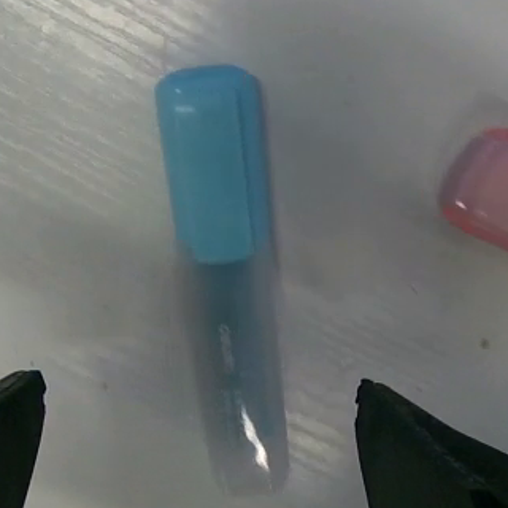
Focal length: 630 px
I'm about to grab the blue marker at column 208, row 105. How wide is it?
Approx. 2.5 cm.
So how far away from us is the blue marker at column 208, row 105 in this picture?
Approx. 14.3 cm.
